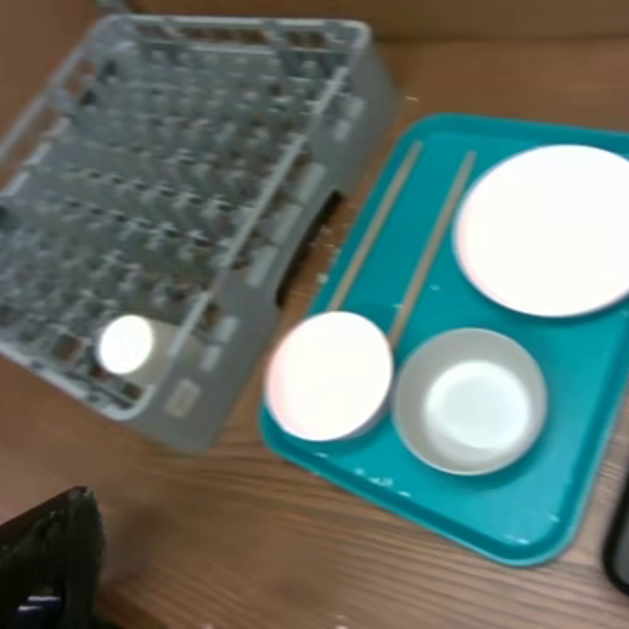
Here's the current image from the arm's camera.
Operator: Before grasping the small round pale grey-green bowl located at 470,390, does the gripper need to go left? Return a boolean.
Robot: False
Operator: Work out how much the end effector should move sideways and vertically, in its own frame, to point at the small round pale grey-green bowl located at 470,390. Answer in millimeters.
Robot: Aligning the claw with the small round pale grey-green bowl located at 470,390 in the gripper frame takes 85 millimeters right and 197 millimeters down.
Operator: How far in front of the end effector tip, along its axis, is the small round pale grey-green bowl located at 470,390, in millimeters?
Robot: The forward offset of the small round pale grey-green bowl located at 470,390 from the gripper's fingertips along the gripper's pointing direction is 352 millimeters.
